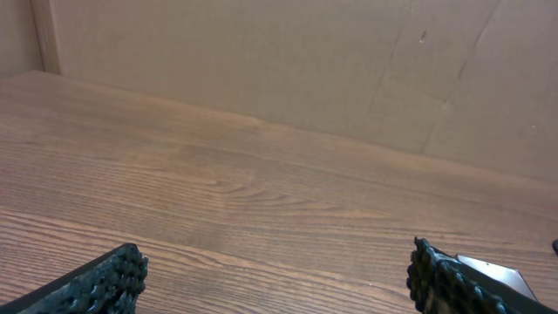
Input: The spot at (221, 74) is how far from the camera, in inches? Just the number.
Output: 23.3
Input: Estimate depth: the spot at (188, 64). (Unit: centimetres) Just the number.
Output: 58.8
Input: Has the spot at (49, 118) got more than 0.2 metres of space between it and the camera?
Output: yep
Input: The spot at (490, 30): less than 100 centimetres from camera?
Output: yep
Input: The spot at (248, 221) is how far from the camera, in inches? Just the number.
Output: 13.7
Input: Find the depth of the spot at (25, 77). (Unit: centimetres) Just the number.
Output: 57.8
